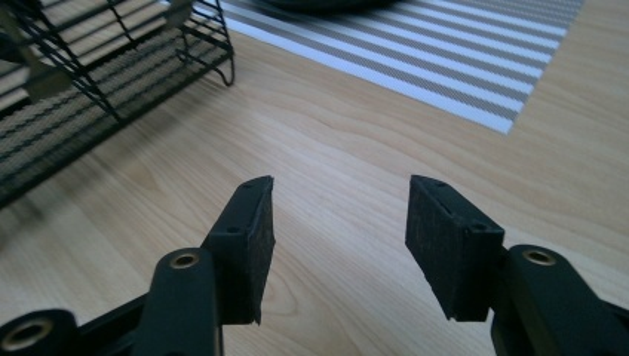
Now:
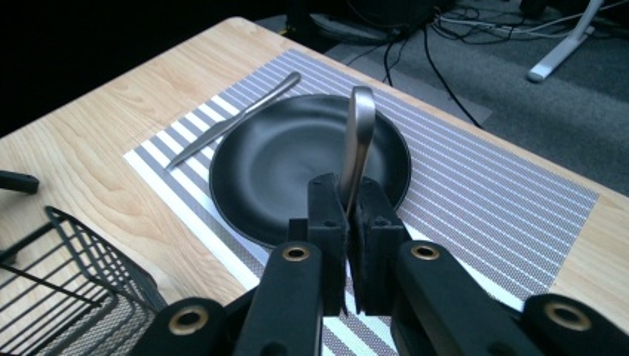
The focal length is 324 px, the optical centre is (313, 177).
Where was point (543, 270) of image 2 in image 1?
[567, 9]
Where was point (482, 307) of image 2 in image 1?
on the gripper
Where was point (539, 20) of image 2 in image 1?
out of view
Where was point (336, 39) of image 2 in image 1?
out of view
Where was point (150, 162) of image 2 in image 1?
out of view
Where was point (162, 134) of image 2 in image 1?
out of view
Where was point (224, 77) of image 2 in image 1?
out of view
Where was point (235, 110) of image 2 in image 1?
out of view
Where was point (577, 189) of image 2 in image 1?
out of view
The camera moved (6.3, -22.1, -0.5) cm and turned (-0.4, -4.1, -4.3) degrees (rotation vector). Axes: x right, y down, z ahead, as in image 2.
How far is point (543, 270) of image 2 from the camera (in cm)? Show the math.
Match in image 1: (567, 9)
Lens distortion: small
With the camera's turn undone = (567, 9) rotated by (0.4, 4.1, 4.3) degrees = (621, 17)
Parallax in y = 17 - 270 = -253 px
Pixels from centre = 17 - 177 = -160 px
Depth = (focal length * move down - pixels from centre * move ahead) / parallax = (324 * (-22.1) - (-160) * (-0.5)) / (-253) = (-7160.4 - 80) / (-253) = -7240.4 / (-253) = 28.6 cm
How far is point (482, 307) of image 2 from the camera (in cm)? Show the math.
Match in image 1: it moves with the camera, so can't triangulate
Depth ~ 5.4 cm
